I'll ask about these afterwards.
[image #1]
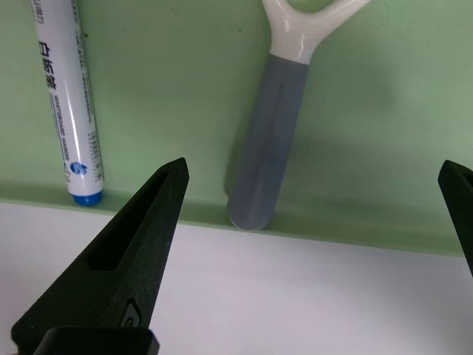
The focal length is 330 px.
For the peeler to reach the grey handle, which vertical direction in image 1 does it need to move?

Down

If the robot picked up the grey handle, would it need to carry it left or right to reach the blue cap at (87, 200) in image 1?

Left

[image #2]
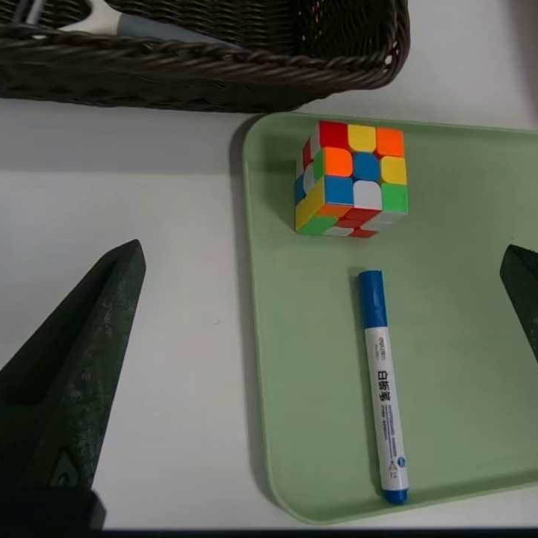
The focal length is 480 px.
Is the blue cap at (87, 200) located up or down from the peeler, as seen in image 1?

Down

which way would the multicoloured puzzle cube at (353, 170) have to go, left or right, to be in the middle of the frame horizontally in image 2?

Left

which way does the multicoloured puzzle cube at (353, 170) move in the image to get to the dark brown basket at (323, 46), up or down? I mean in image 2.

Up

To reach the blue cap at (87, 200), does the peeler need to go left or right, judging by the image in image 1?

Left

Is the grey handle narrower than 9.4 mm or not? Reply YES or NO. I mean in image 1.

NO

